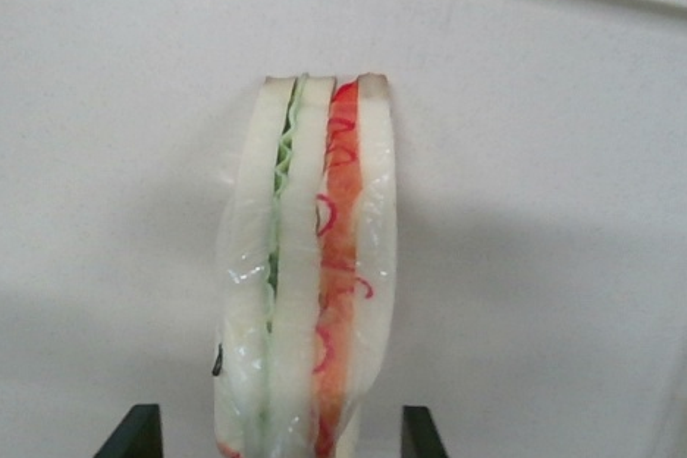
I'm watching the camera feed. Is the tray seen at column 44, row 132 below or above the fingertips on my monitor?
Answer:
Above
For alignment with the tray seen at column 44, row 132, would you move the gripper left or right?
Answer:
Left
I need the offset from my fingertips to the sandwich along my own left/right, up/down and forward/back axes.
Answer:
Right 0.6 cm, then up 3.5 cm, then back 0.1 cm
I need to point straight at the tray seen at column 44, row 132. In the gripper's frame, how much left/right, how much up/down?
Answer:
Left 9.6 cm, then up 8.5 cm
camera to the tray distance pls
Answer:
21.7 cm
